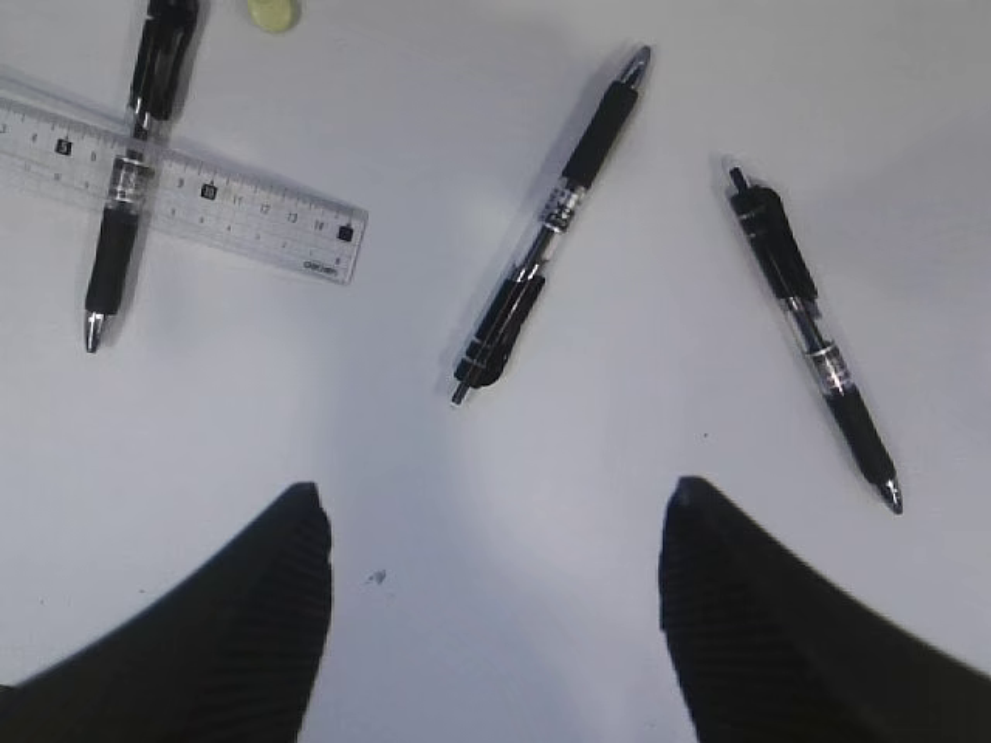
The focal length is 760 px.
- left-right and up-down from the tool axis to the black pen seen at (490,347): Right 0.3 centimetres, down 4.6 centimetres.
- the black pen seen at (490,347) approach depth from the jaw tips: 15.8 centimetres.
